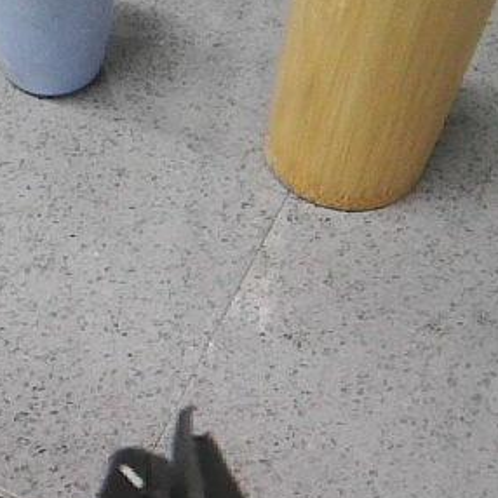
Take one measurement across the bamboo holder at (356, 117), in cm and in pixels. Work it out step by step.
Actual size ≈ 7.4 cm
Opposite edges: (288, 21), (471, 55)
Size in pixels = sqrt((471 - 288)^2 + (55 - 21)^2) = 186 px
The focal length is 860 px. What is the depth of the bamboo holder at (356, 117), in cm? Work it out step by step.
Distance = focal length * actual size / size in pixels = 860 * 7.4 / 186 = 34.2 cm
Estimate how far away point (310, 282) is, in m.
0.39
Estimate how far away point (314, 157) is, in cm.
39.2
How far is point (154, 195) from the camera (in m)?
0.42
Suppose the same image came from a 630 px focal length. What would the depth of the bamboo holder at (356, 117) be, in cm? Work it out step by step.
Distance = focal length * actual size / size in pixels = 630 * 7.4 / 186 = 25.1 cm
